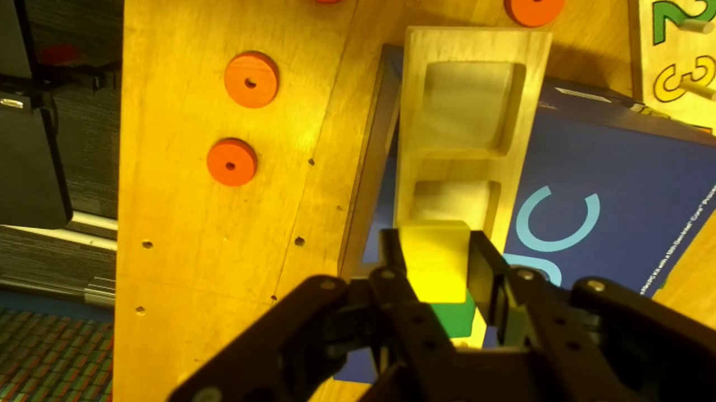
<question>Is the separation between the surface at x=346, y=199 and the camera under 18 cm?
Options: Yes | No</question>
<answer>No</answer>
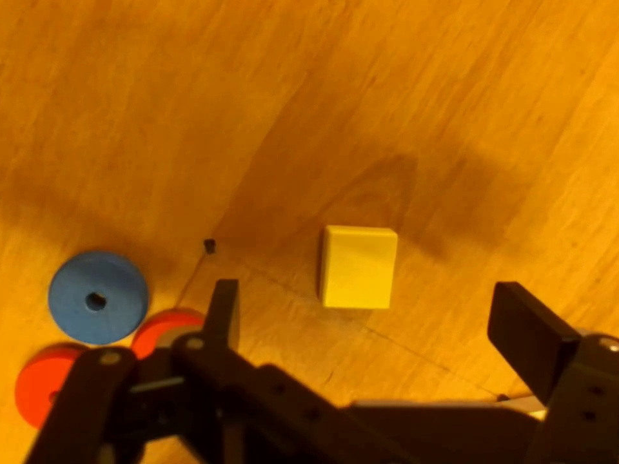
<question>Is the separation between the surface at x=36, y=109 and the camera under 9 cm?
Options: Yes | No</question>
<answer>No</answer>
